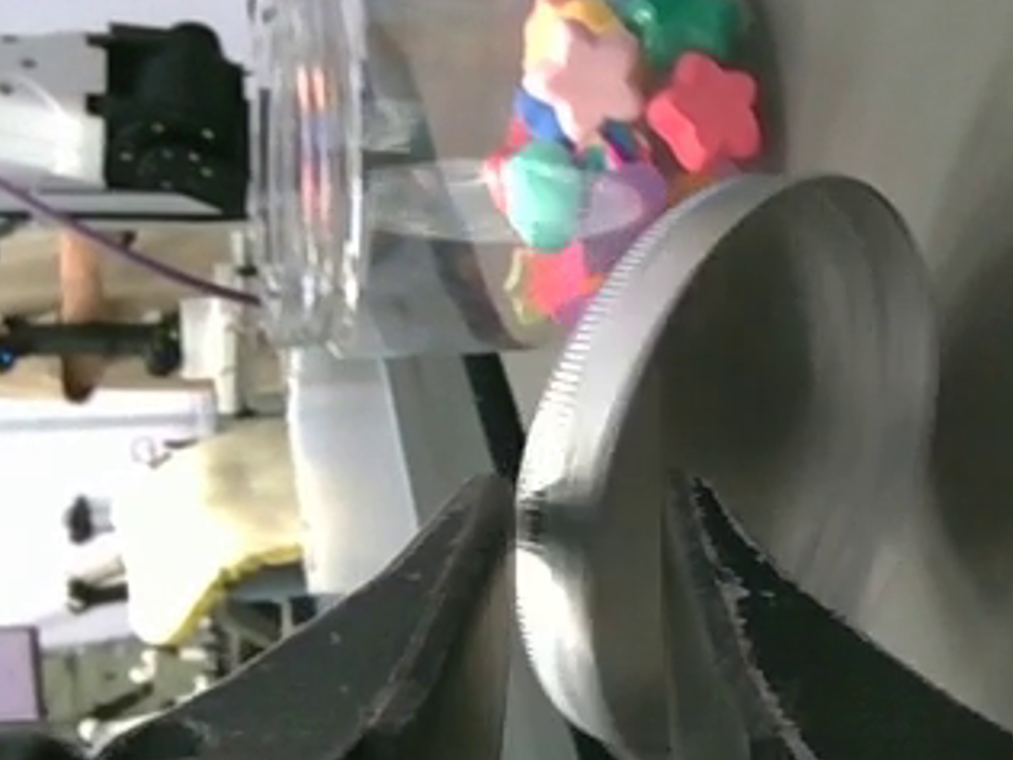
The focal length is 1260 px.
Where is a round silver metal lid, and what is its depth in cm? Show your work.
Pixel: (754, 354)
Edges: (581, 727), (862, 183)
Size in the image = √((862 − 581)² + (727 − 183)²) = 612 px
Physical size ≈ 8.2 cm
Depth = focal length × physical size / size in the image = 1260 × 8.2 / 612 = 16.9 cm
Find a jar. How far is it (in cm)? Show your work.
Pixel: (476, 129)
Edges: (254, 152), (758, 152)
Size in the image = 758 − 254 = 504 px
Physical size ≈ 10.3 cm
Depth = focal length × physical size / size in the image = 1260 × 10.3 / 504 = 25.8 cm
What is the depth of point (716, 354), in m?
0.17
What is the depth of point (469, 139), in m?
0.24
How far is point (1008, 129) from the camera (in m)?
0.19
